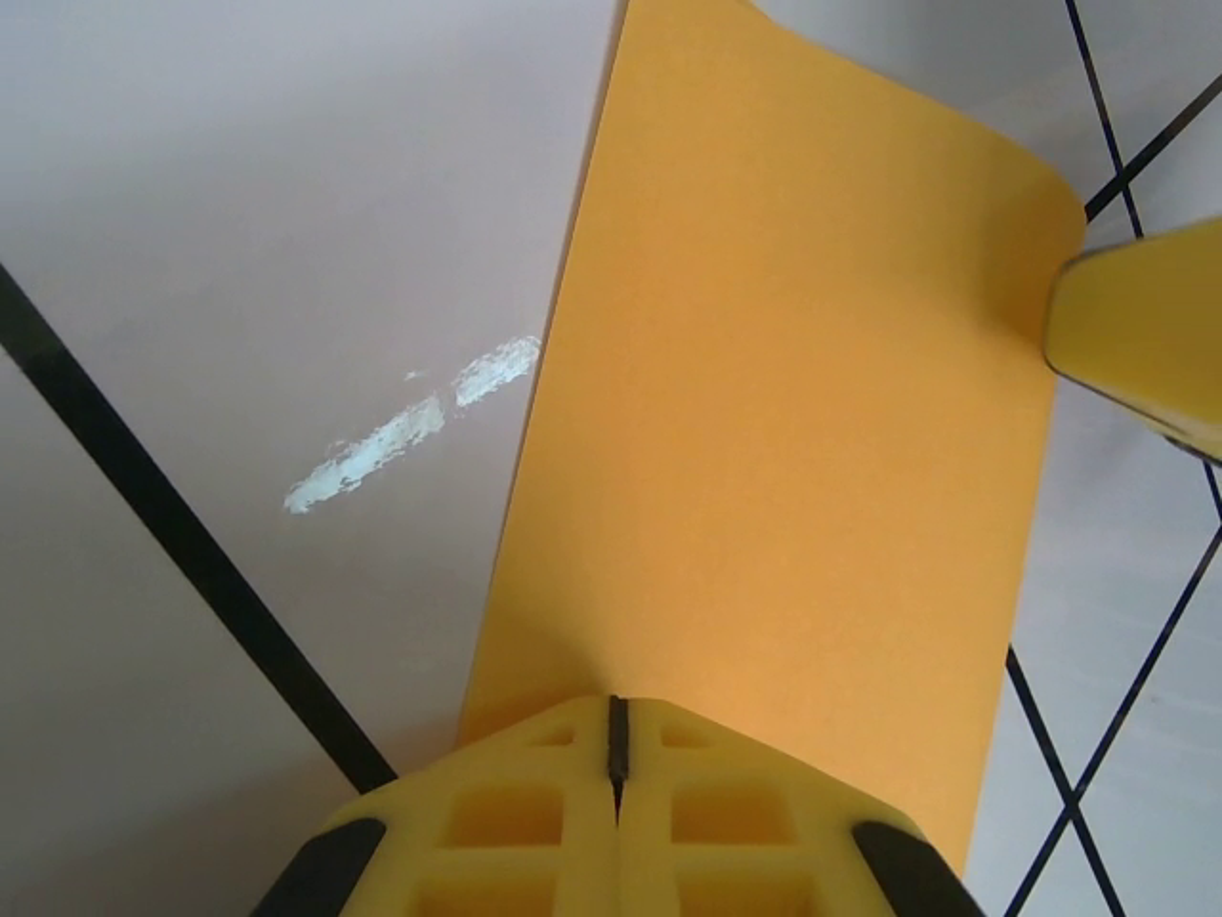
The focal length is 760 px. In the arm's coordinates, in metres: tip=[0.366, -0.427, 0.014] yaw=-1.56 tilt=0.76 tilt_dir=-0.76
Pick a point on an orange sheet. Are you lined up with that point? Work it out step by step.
Orange sheet: at (774, 491)
Spot straight below the gripper: (601, 730)
Offset right in the image ≈ 0.029 m
Offset up in the image ≈ 0.031 m
Image right, in the arm's axes = (cos(yaw), sin(yaw)) = (cos(-1.56), sin(-1.56)) = (0.011, -1.000)
Image up, in the arm's axes = (-sin(yaw), cos(yaw)) = (1.000, 0.011)
Move = offset right · image right + offset up · image up = 0.029 · (0.011, -1.000) + 0.031 · (1.000, 0.011) = (0.031, -0.029) m
Goal = tip + move = (0.366, -0.427) + (0.031, -0.029) = (0.397, -0.456) m
Length of the move = √(0.031² + (-0.029)²) = 0.042 m
Lined up (within 0.02 m)? 0.042 ≥ 0.02, so no
